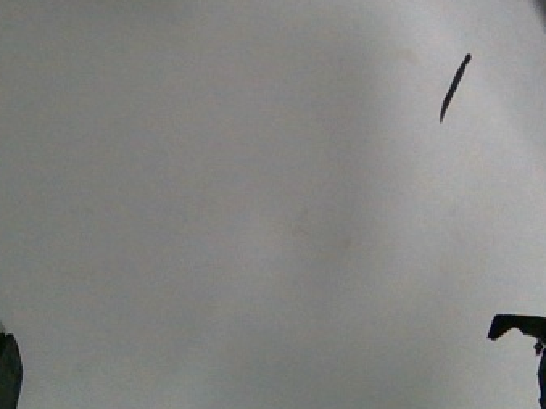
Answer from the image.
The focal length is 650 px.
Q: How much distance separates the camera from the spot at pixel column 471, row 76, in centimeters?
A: 19.3 centimeters
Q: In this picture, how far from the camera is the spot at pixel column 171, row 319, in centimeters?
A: 12.3 centimeters
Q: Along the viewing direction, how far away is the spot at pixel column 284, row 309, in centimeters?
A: 14.8 centimeters
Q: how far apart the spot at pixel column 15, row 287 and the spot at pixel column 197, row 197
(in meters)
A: 0.039 meters
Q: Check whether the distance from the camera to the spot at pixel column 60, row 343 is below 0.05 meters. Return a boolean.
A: false
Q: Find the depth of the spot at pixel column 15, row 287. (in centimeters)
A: 9.9 centimeters
